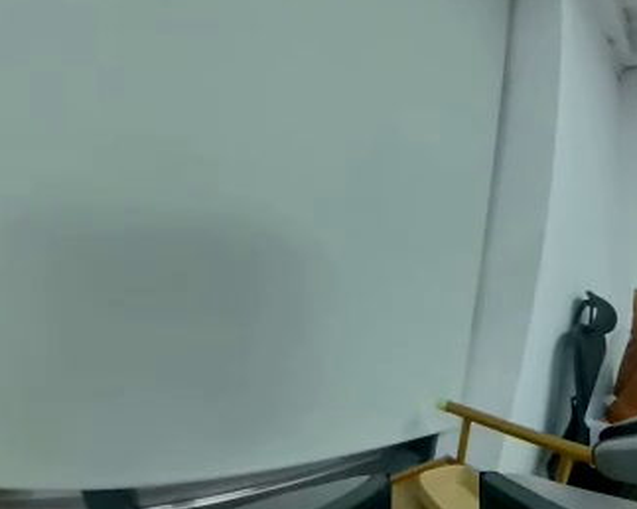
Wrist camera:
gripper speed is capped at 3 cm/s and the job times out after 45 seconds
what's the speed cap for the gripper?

3 cm/s

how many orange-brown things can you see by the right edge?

there's one, and it's partly cut off.

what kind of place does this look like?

an indoor room with white walls

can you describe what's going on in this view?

a big, plain pale surface with a soft shadow on it fills most of the view. off to the right there's a white wall, a tall dark object against it, and part of some wooden furniture. the dark tips at the bottom look like the gripper's fingers.

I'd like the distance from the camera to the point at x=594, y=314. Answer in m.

0.805

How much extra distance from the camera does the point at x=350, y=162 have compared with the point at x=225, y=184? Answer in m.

0.085

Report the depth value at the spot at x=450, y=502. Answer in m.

0.359

